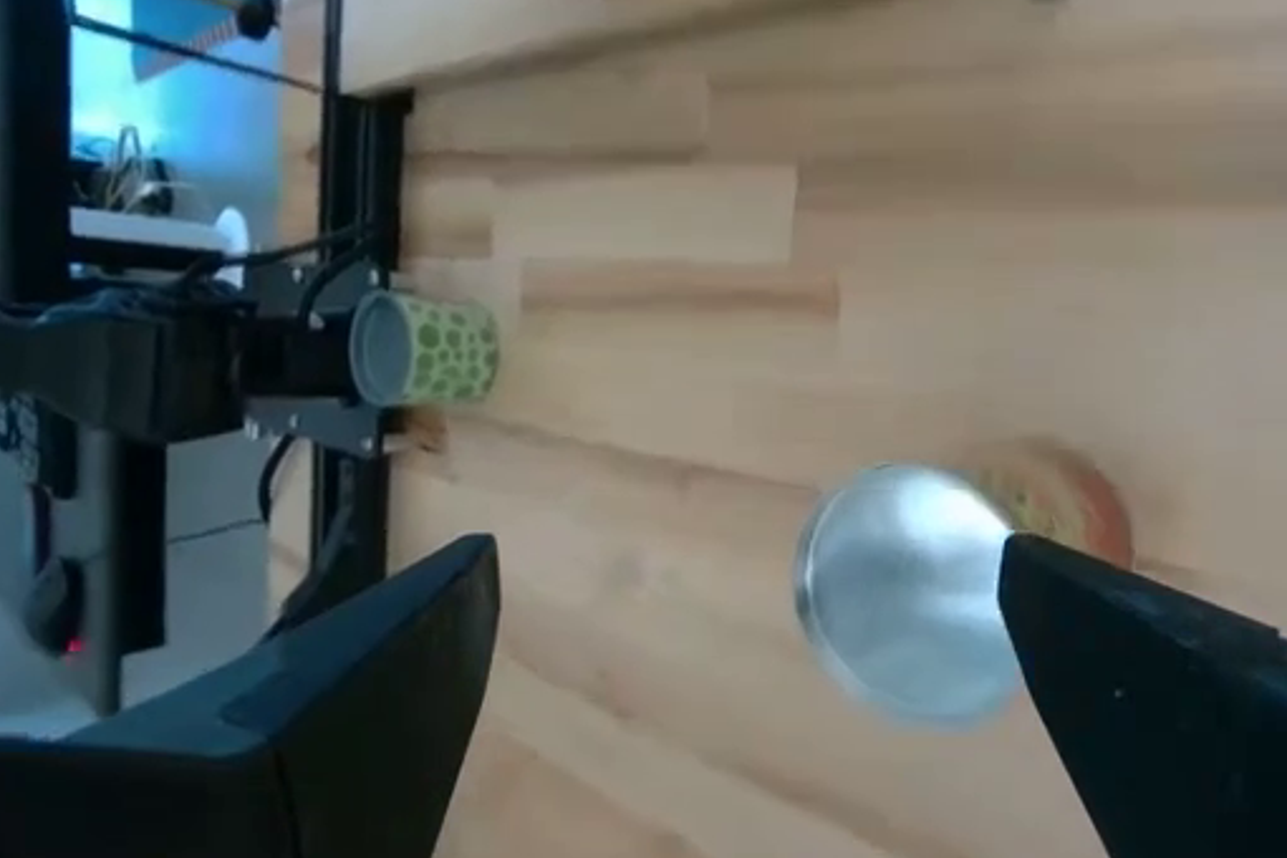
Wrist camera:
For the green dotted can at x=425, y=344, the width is 55 millimetres.
